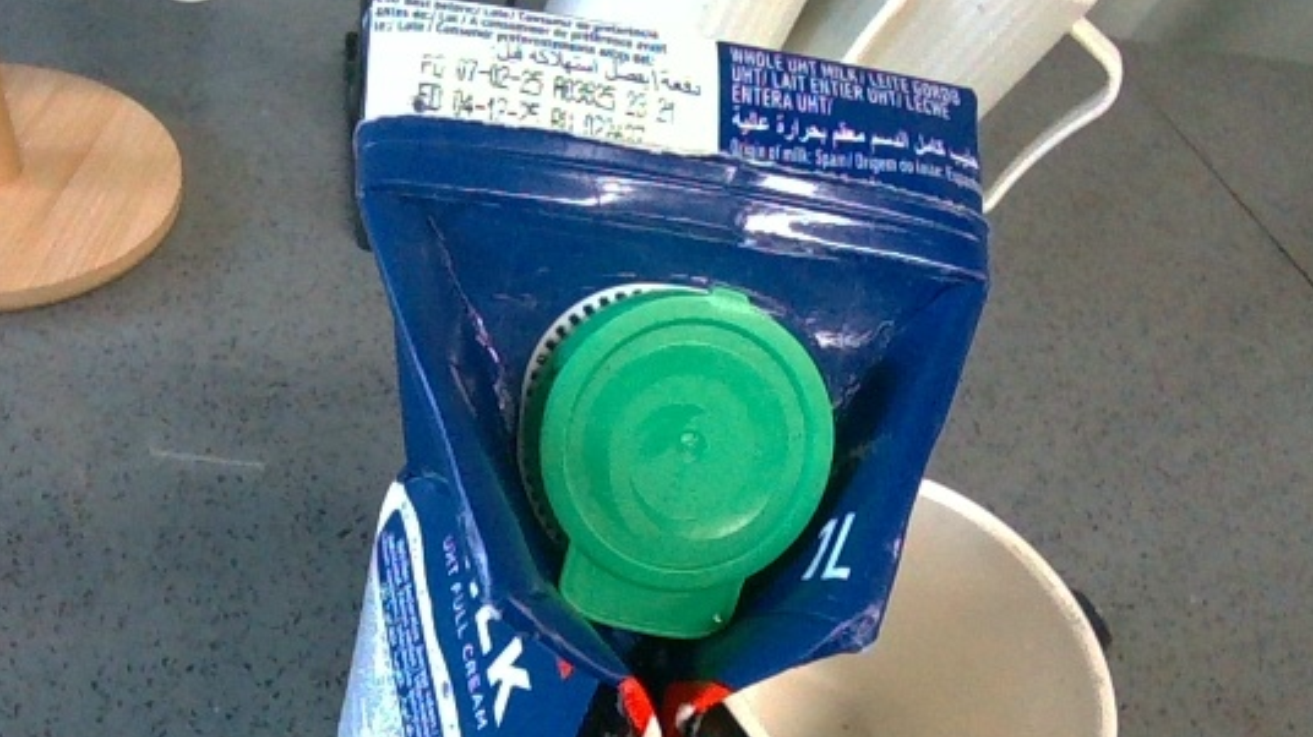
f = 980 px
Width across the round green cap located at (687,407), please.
about 2.8 centimetres

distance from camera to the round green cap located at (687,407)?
about 9.3 centimetres

